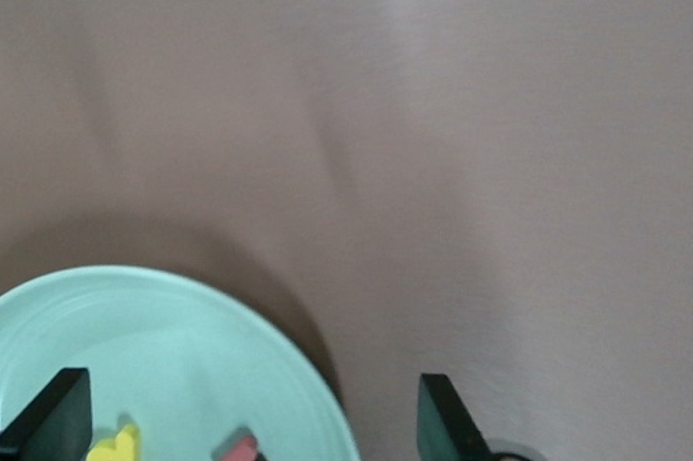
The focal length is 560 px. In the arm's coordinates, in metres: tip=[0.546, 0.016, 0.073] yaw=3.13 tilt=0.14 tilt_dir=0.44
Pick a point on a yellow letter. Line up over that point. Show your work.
Yellow letter: pixel (118, 453)
Going straight down, the gripper lands at: (281, 329)
Offset right in the image: about -0.081 m
Offset up in the image: about -0.072 m
Image right, in the arm's axes = (cos(yaw), sin(yaw)) = (cos(3.13), sin(3.13)) = (-1.000, 0.012)
Image up, in the arm's axes = (-sin(yaw), cos(yaw)) = (-0.012, -1.000)
Move = offset right * image right + offset up * image up = -0.081 * (-1.000, 0.012) + (-0.072) * (-0.012, -1.000) = (0.082, 0.071) m
Target = tip + move = (0.546, 0.016) + (0.082, 0.071) = (0.628, 0.087) m
Length of the move = sqrt(0.082^2 + 0.071^2) = 0.108 m
Lined up before moving (within 0.02 m)? 0.108 >= 0.02, so no
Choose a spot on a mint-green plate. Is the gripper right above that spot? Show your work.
Mint-green plate: pixel (186, 362)
Going straight down, the gripper lands at: (281, 329)
Offset right in the image: about -0.048 m
Offset up in the image: about -0.028 m
Image right, in the arm's axes = (cos(yaw), sin(yaw)) = (cos(3.13), sin(3.13)) = (-1.000, 0.012)
Image up, in the arm's axes = (-sin(yaw), cos(yaw)) = (-0.012, -1.000)
Move = offset right * image right + offset up * image up = -0.048 * (-1.000, 0.012) + (-0.028) * (-0.012, -1.000) = (0.048, 0.027) m
Target = tip + move = (0.546, 0.016) + (0.048, 0.027) = (0.594, 0.043) m
Length of the move = sqrt(0.048^2 + 0.027^2) = 0.055 m
Lined up (within 0.02 m)? 0.055 >= 0.02, so no
